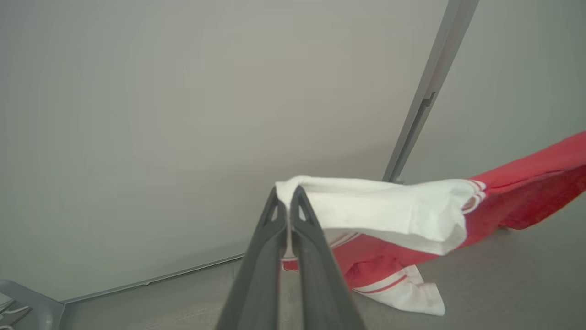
[request] Where along the depth axis is pixel (532, 237), counting from the camera? A rough figure will do. Say it as you would aloud.
[reply] Four hundred four millimetres.
[request] How far is pixel (101, 74) to pixel (213, 16)? A rough figure will do. Say it as you would aloud.
[reply] One hundred twenty-seven millimetres.
[request] the depth at pixel (101, 88)? A rough figure will do. Say it as you would aloud.
[reply] Two hundred twenty-five millimetres.
[request] For the log: distance between pixel (295, 21) and pixel (501, 294)? A rough figure will do. Say it as you would aloud.
[reply] Four hundred seventy-one millimetres.
[request] Which is more close to camera, pixel (501, 294) or pixel (101, 74)?
[reply] Pixel (101, 74).
